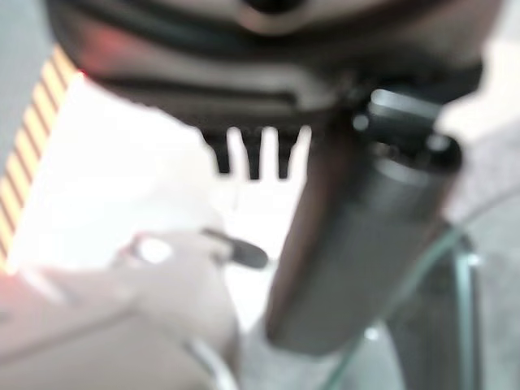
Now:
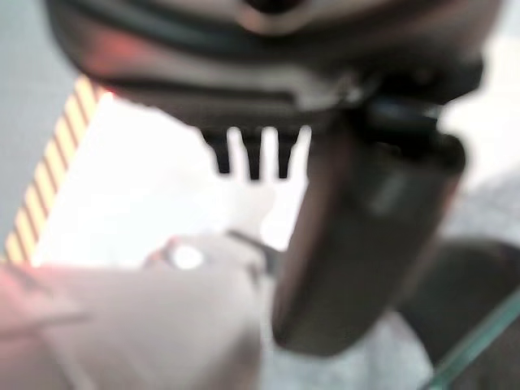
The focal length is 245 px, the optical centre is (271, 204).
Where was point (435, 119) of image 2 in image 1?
on the gripper
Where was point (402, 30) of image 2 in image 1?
on the gripper
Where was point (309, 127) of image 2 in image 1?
on the gripper
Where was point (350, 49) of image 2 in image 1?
on the gripper
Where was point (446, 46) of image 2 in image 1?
on the gripper
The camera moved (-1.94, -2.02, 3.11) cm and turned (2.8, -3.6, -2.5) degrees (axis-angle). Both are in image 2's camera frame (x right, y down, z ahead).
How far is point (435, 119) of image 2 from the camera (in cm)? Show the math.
In image 1: it moves with the camera, so can't triangulate
Estimated depth ≈ 5.3 cm
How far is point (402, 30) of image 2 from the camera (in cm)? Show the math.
In image 1: it moves with the camera, so can't triangulate
Estimated depth ≈ 4.0 cm
